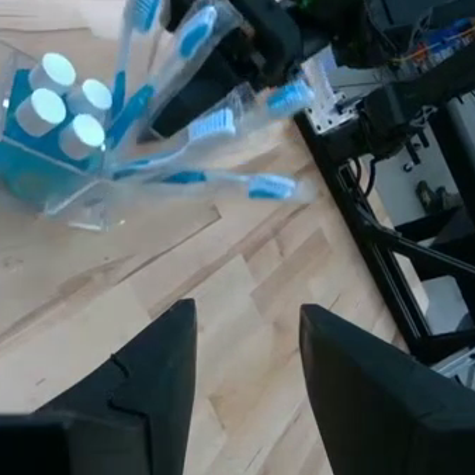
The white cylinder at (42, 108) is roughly 1 in across.
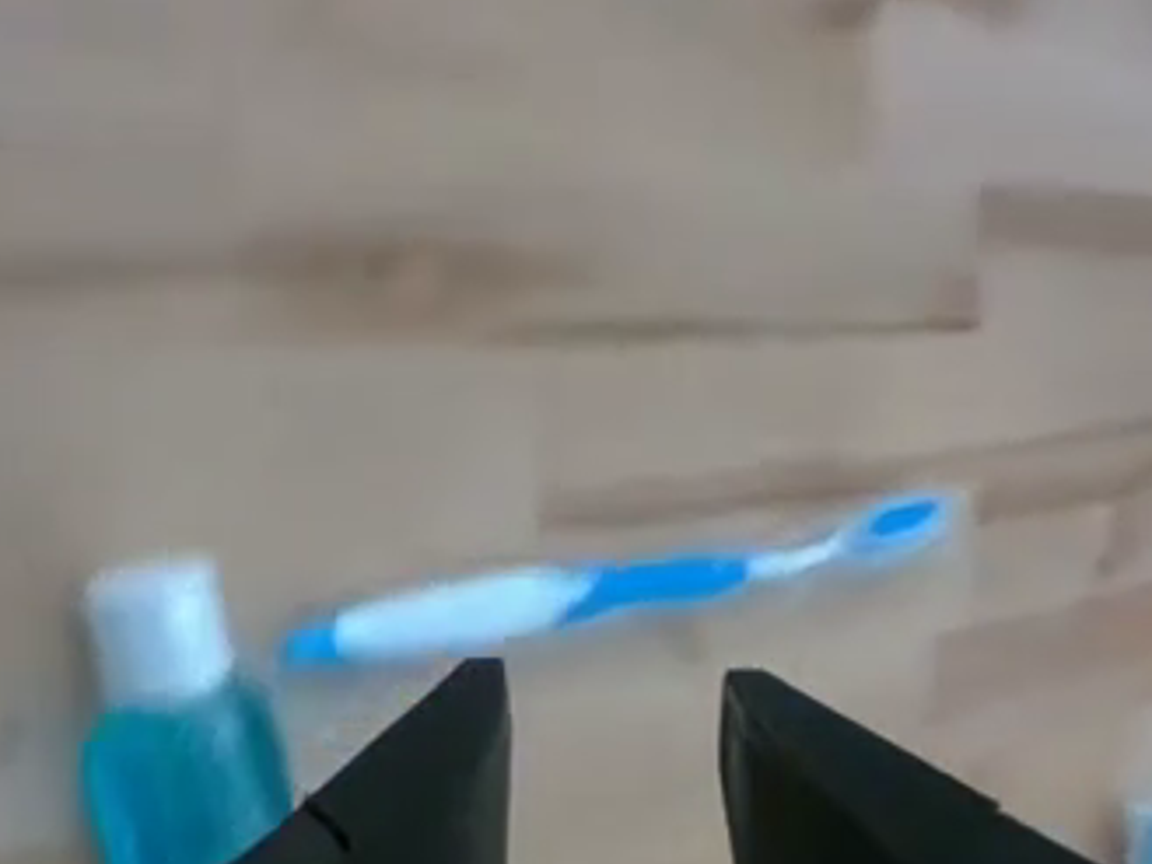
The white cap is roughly 1 in across.
